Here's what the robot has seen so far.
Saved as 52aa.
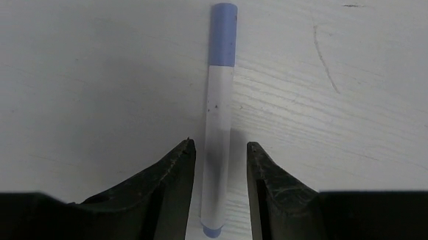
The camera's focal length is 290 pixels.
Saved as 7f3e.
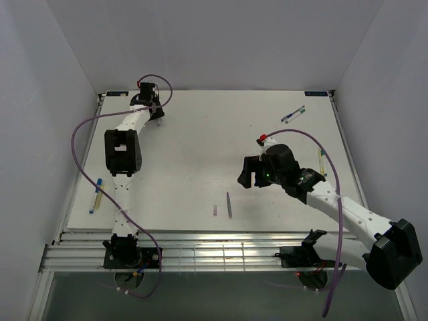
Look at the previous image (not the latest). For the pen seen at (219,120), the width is 1.3 cm.
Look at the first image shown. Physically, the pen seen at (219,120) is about 12.3 cm in length.
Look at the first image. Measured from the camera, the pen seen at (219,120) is 15.0 cm away.
